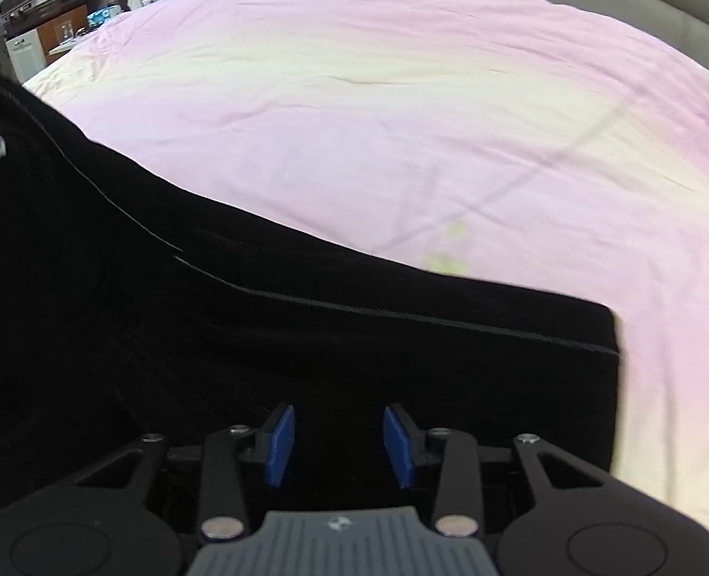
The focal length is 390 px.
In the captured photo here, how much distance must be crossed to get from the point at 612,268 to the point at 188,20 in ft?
2.825

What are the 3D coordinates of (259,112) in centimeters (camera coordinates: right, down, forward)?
(-11.0, -21.1, 42.8)

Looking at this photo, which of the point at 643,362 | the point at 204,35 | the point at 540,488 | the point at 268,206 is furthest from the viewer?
the point at 204,35

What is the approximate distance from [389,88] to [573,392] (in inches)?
15.35

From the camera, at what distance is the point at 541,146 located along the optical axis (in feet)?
1.219

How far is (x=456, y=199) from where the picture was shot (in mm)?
328

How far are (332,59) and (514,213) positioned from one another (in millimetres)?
350

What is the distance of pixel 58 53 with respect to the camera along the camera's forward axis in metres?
1.189

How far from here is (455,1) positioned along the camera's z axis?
53.9 cm

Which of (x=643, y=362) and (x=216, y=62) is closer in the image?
(x=643, y=362)

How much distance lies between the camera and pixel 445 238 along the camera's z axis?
30.3cm

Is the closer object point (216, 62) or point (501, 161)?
point (501, 161)

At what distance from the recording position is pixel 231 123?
1.367 feet

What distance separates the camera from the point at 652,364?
0.770ft

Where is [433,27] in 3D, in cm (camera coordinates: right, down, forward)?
(12.6, -40.4, 50.8)

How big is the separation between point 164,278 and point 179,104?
361mm

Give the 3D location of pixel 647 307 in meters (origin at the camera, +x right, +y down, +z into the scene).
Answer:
(0.245, 0.011, 0.264)

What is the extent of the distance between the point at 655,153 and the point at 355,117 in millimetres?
391

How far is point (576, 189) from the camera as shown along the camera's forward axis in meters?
0.340

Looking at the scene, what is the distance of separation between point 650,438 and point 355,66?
1.718 feet

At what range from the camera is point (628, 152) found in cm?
37.4

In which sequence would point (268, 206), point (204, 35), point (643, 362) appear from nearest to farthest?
point (643, 362) → point (268, 206) → point (204, 35)

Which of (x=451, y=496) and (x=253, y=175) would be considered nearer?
(x=451, y=496)
